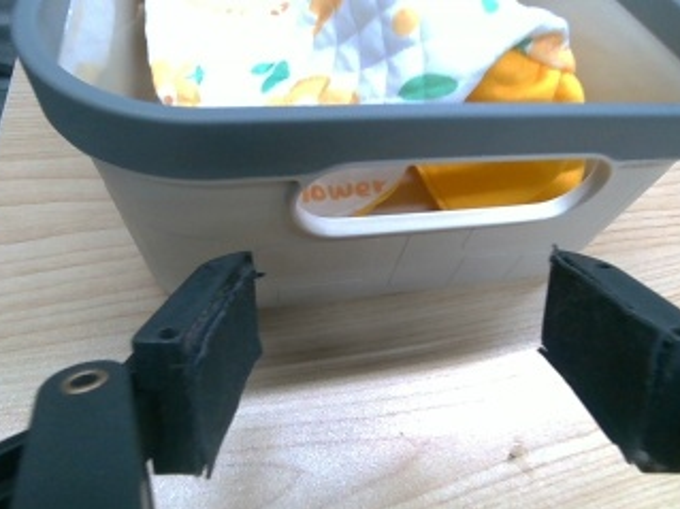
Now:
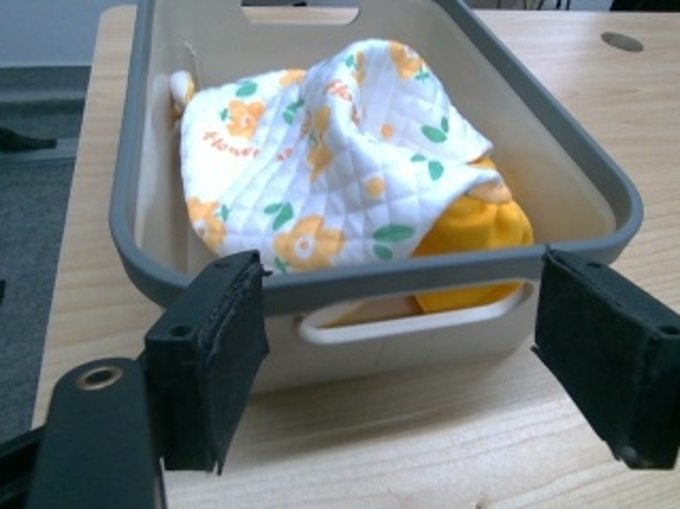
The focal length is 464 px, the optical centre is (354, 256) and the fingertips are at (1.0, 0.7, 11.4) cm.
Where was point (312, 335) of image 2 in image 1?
[311, 222]
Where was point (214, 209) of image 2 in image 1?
[185, 71]
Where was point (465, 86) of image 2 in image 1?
out of view
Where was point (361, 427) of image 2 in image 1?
[367, 357]
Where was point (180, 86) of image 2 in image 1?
out of view
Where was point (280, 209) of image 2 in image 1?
[272, 69]
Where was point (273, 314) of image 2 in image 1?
[257, 171]
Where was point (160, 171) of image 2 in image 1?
[118, 32]
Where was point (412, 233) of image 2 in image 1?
[454, 87]
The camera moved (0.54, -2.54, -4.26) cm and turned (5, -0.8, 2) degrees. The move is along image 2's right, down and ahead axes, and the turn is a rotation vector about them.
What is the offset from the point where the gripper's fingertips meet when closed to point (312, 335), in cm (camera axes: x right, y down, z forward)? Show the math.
In image 1: (311, 222)
Lens distortion: small
Without the rotation = (311, 222) rotated by (-5, 0.8, -2) degrees = (317, 264)
Shift in y = 264 - 335 = -71 px
Pixels from centre = 264 - 256 = 8 px
Depth = (focal length * move down - pixels from centre * move ahead) / shift = (464 * (-2.54) - 8 * (-4.26)) / (-71) = (-1178.56 - (-34.08)) / (-71) = -1144.48 / (-71) = 16.1 cm
Right of the camera = (x - centre x) * depth / focal length = (312 - 354) * 16.1 / 464 = -1.5 cm
Down from the camera = (y - centre y) * depth / focal length = (335 - 256) * 16.1 / 464 = 2.7 cm
From the fingertips = (right, down, depth) - fingertips = (-1.5, 2.7, 16.1) - (1.0, 0.7, 11.4) = (-2.5, 2.0, 4.7) cm
If I closed now, would that point be between the fingertips? no
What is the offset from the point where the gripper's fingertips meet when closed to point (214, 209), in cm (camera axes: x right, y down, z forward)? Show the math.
In image 1: (185, 71)
Lens distortion: small
Without the rotation = (185, 71) rotated by (-5, 0.8, -2) degrees = (192, 123)
Shift in y = 123 - 209 = -86 px
Pixels from centre = 123 - 256 = -133 px
Depth = (focal length * move down - pixels from centre * move ahead) / shift = (464 * (-2.54) - (-133) * (-4.26)) / (-86) = (-1178.56 - 566.58) / (-86) = -1745.14 / (-86) = 20.3 cm
Right of the camera = (x - centre x) * depth / focal length = (214 - 354) * 20.3 / 464 = -6.1 cm
Down from the camera = (y - centre y) * depth / focal length = (209 - 256) * 20.3 / 464 = -2.1 cm
From the fingertips = (right, down, depth) - fingertips = (-6.1, -2.1, 20.3) - (1.0, 0.7, 11.4) = (-7.1, -2.8, 8.9) cm
If I closed now, would that point be between the fingertips? no
